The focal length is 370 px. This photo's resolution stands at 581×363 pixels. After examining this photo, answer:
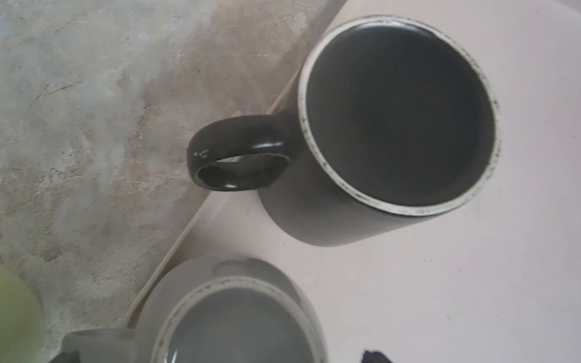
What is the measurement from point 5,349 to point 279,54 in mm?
222

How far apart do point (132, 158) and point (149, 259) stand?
60 mm

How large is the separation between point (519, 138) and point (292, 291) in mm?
226

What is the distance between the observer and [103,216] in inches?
8.10

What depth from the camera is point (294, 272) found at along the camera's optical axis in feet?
0.728

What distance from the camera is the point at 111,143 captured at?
217mm

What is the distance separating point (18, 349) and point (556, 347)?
0.287m

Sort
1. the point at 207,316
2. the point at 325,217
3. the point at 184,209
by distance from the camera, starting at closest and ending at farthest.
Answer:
1. the point at 207,316
2. the point at 325,217
3. the point at 184,209

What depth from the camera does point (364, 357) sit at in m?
0.103

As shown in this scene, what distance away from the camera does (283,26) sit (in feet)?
0.874

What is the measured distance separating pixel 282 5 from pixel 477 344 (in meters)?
0.238

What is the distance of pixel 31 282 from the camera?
18.8cm

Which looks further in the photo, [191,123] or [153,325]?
[191,123]

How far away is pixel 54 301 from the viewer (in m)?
0.189

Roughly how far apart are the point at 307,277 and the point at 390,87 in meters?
0.116

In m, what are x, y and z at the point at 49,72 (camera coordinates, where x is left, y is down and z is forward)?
(0.164, -0.069, 0.219)

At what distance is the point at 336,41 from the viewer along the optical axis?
15.2cm

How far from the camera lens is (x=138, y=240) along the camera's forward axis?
0.679ft

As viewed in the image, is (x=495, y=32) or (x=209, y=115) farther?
(x=495, y=32)

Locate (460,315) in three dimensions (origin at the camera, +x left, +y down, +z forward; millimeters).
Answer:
(-95, 72, 239)

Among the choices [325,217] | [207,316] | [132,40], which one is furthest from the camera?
[132,40]

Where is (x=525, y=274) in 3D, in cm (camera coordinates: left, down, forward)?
(-13.6, 5.1, 25.5)

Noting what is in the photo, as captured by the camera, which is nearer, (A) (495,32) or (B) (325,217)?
(B) (325,217)
